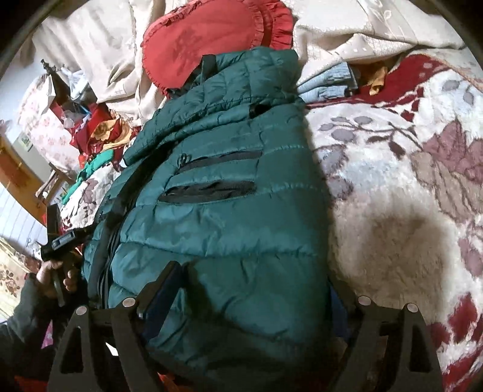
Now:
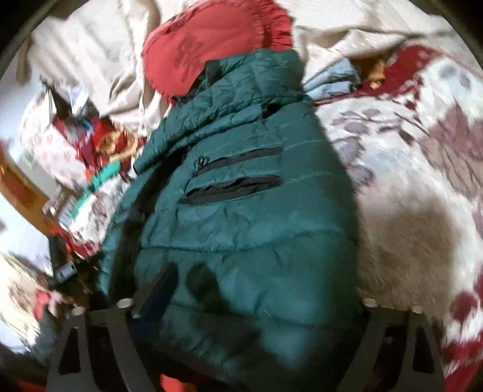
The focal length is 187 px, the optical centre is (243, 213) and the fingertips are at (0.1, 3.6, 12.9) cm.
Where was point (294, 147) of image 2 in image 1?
[273, 152]
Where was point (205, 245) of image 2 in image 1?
[176, 247]
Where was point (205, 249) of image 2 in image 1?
[176, 250]
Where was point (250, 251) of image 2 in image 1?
[218, 259]
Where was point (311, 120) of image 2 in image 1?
[296, 124]
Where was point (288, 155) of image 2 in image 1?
[266, 160]
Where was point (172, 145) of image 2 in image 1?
[161, 139]
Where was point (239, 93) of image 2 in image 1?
[230, 92]
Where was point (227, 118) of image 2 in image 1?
[215, 115]
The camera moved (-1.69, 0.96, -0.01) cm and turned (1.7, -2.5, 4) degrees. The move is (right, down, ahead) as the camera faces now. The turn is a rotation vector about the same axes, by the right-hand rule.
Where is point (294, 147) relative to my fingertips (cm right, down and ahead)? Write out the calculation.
Match in image 1: (273, 152)
Lens distortion: too large to triangulate
Estimated depth: about 15.5 cm
Right of the camera: about 4.6 cm
Down from the camera: about -5.9 cm
Offset = (right, down, depth) - fingertips = (4.6, -5.9, 15.5) - (0.1, 3.6, 12.9) = (4.5, -9.5, 2.6) cm
Would the fingertips close on that exact spot? no
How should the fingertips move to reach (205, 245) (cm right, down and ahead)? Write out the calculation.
Match in image 1: (176, 247)
Lens distortion: too large to triangulate
Estimated depth: about 14.0 cm
Right of the camera = (x - centre x) * depth / focal length = (205 - 243) * 14.0 / 187 = -2.8 cm
Down from the camera = (y - centre y) * depth / focal length = (245 - 213) * 14.0 / 187 = 2.4 cm
Offset = (right, down, depth) - fingertips = (-2.8, 2.4, 14.0) - (0.1, 3.6, 12.9) = (-2.9, -1.2, 1.1) cm
Would the fingertips close on that exact spot? maybe
